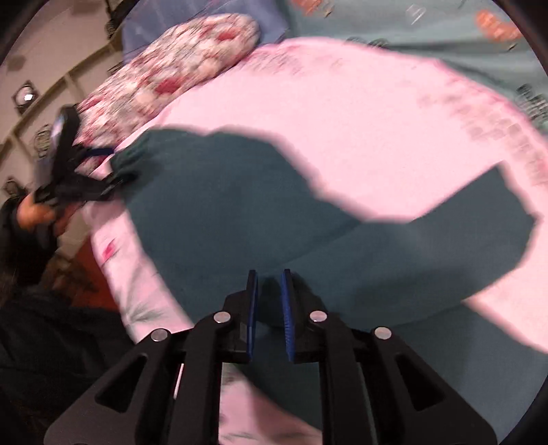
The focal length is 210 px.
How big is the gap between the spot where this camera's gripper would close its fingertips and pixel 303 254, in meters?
0.03

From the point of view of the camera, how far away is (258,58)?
0.51 meters

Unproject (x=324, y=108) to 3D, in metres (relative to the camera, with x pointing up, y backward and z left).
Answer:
(0.167, -0.266, -0.076)

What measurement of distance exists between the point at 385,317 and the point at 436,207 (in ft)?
0.38

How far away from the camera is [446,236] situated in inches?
5.05

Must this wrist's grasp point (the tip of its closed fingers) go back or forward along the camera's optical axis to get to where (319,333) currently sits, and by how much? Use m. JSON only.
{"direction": "back", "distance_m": 0.057}

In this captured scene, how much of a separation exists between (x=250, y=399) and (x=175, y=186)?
210mm

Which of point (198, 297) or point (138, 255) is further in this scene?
point (138, 255)

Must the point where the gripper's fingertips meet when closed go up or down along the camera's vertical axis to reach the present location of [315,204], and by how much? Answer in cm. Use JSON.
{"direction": "up", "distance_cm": 5.2}

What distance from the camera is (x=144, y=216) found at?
0.20 m

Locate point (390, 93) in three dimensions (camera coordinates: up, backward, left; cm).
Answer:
(22.7, -27.1, -20.8)

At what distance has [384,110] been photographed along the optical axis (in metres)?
0.24

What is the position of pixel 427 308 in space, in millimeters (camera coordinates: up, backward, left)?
(-55, -99, -101)

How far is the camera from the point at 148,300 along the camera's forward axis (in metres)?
0.14

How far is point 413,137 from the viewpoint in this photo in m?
0.20

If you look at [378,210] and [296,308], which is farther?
[378,210]

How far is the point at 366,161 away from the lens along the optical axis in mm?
193

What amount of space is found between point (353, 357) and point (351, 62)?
56.0cm

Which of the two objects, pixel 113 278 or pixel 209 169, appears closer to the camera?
pixel 113 278

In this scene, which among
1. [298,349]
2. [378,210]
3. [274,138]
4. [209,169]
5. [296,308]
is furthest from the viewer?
[274,138]

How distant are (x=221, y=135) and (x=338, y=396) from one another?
282 mm

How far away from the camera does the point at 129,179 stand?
24.7 cm

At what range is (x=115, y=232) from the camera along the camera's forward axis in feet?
0.63

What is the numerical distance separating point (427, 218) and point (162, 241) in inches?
9.18

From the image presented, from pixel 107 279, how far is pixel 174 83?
0.54m

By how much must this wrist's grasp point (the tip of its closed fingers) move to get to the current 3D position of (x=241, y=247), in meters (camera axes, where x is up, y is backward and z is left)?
(0.019, -0.028, 0.023)

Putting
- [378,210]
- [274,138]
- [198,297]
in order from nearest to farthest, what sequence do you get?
[198,297], [378,210], [274,138]
